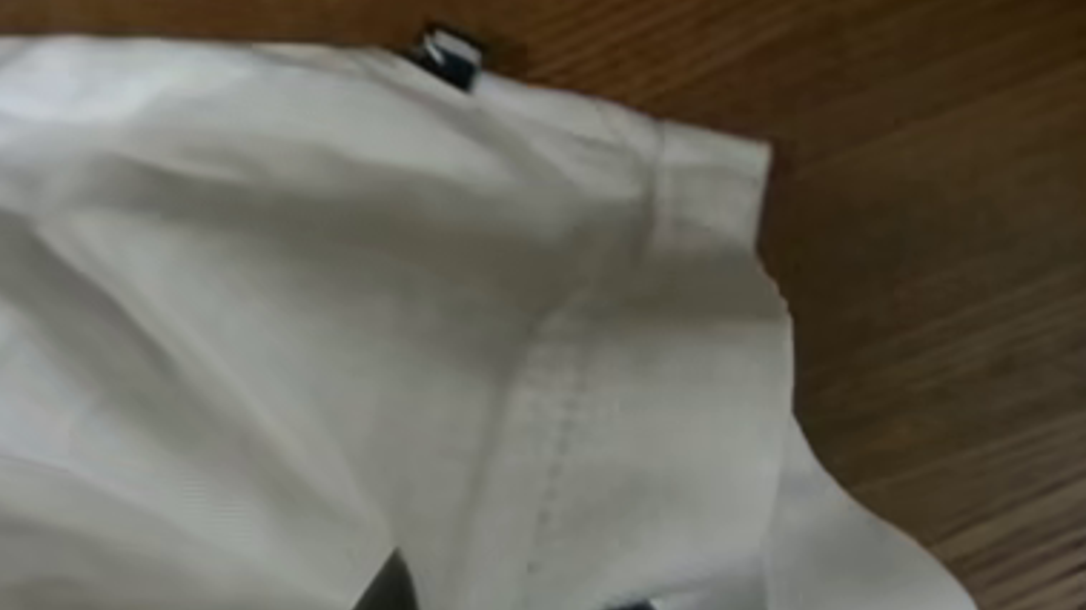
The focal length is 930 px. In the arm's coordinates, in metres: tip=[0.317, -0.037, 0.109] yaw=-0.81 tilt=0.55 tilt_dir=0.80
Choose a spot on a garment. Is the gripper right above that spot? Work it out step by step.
Garment: at (121, 327)
Where the gripper would land: (534, 450)
Gap right in the image ~ -0.076 m
Gap up in the image ~ 0.026 m
Image right, in the arm's axes = (cos(yaw), sin(yaw)) = (cos(-0.81), sin(-0.81)) = (0.689, -0.724)
Image up, in the arm's axes = (-sin(yaw), cos(yaw)) = (0.724, 0.689)
Move = gap right * image right + gap up * image up = -0.076 * (0.689, -0.724) + 0.026 * (0.724, 0.689) = (-0.034, 0.073) m
New position = tip + move = (0.317, -0.037) + (-0.034, 0.073) = (0.283, 0.036) m
Distance to move = sqrt((-0.034)**2 + 0.073**2) = 0.081 m
Lined up (within 0.02 m)? 0.081 >= 0.02, so no
